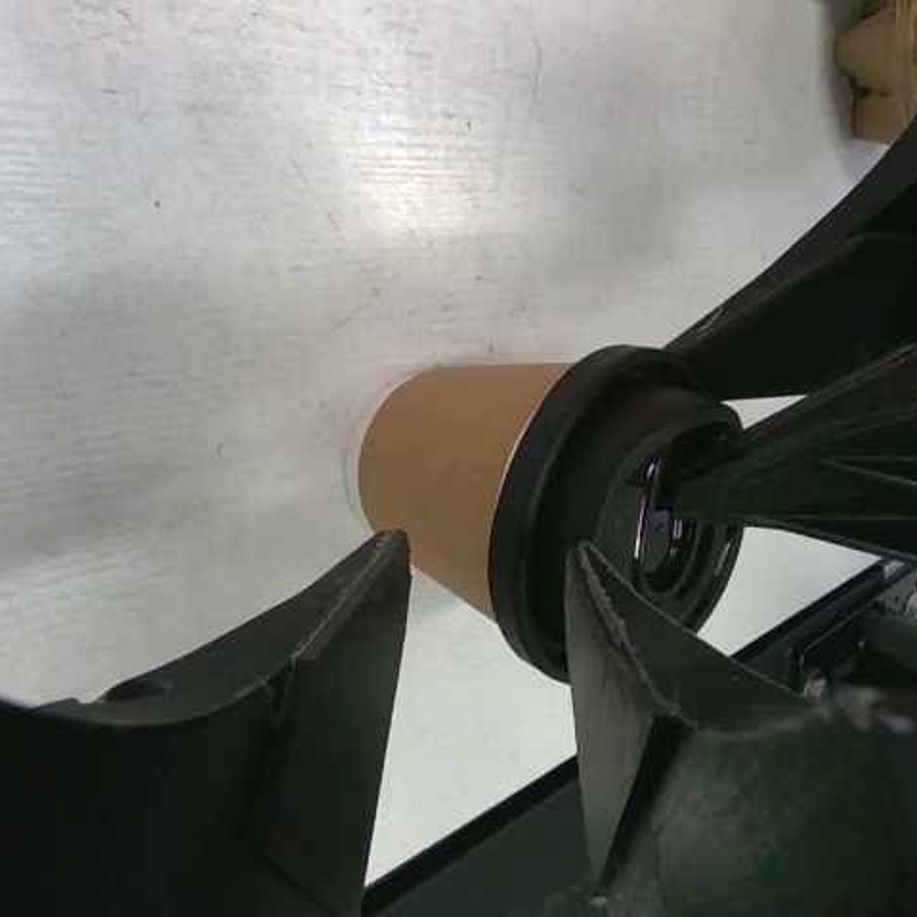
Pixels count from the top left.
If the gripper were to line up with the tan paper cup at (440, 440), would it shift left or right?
Left
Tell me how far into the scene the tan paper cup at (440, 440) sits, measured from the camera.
19.4 centimeters
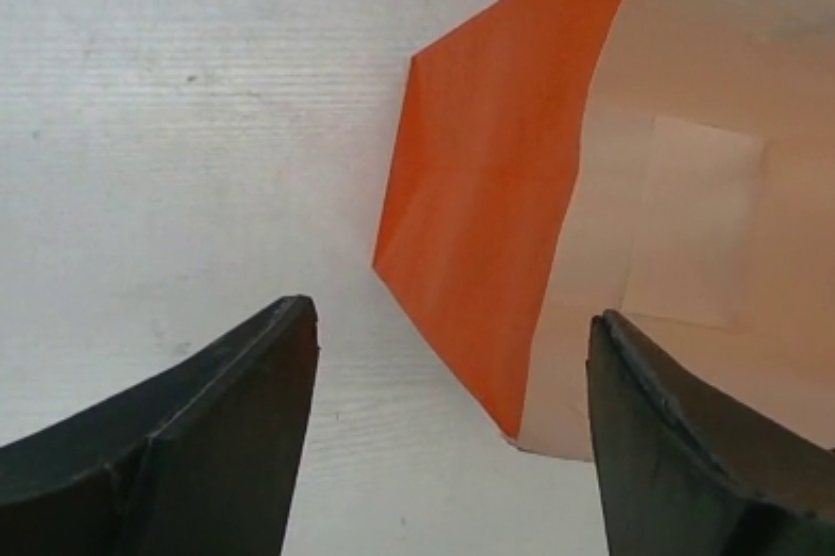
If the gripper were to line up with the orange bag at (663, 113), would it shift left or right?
Right
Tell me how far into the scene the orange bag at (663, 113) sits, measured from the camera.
45.7 centimeters
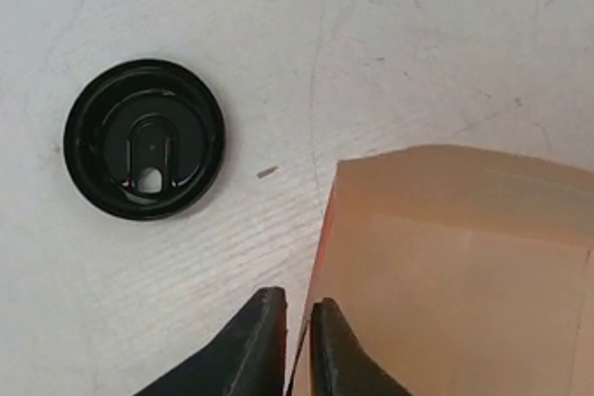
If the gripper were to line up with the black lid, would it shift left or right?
Left
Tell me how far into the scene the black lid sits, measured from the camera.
39.2 centimeters
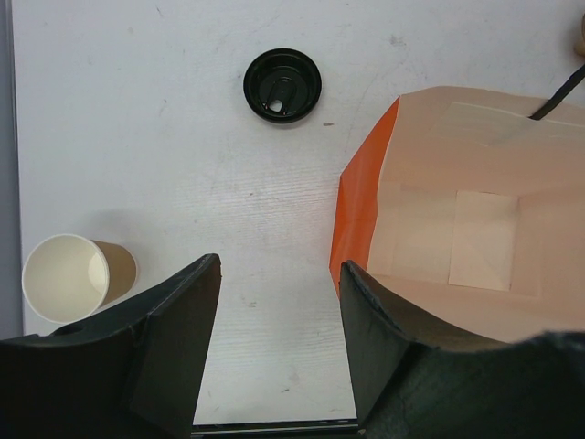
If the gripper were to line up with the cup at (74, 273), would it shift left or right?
Left
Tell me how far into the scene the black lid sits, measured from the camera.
42.7 centimeters
